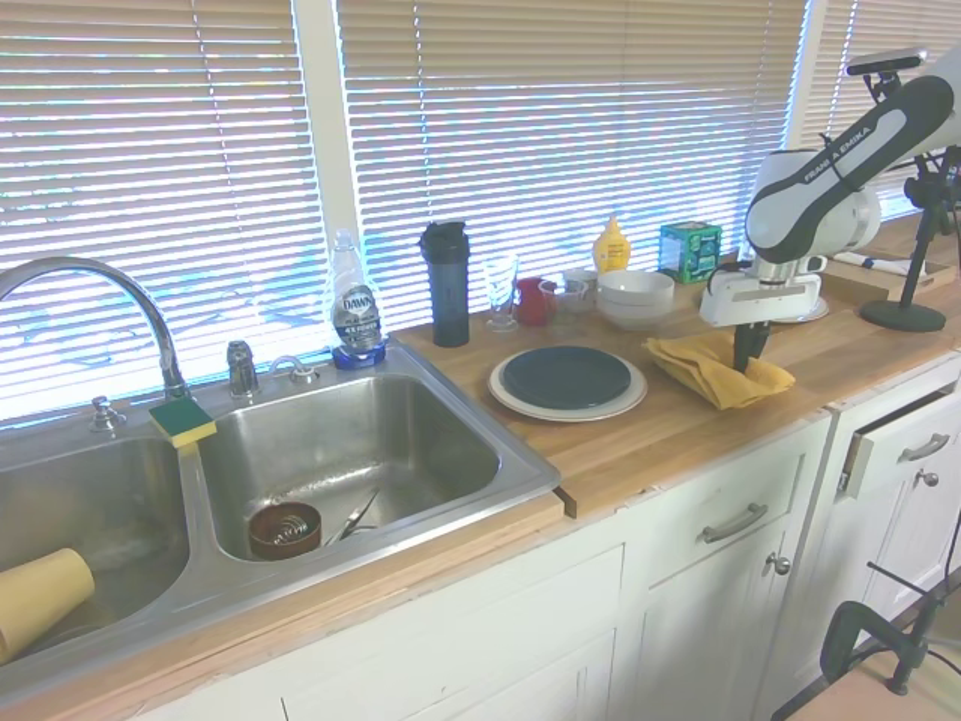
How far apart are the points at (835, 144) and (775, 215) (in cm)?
9.7
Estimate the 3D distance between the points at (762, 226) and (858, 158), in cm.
12.5
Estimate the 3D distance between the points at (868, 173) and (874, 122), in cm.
5.2
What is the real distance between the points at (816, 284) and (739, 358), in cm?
15.8
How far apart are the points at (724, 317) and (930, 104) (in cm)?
37.2
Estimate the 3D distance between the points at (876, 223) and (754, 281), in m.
0.171
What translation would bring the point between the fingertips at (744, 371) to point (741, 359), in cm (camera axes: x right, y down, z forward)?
-1.2, -2.0, -1.6
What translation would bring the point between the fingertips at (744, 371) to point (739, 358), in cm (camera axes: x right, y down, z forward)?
-1.3, -2.2, -1.3
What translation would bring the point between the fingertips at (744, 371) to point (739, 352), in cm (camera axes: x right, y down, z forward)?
-1.5, -3.2, -1.8
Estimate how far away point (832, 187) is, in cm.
68.0
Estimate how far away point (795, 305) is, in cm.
93.9
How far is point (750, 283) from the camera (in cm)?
89.2
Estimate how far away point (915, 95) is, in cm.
60.4
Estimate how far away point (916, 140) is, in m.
0.615
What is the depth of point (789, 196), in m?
0.724
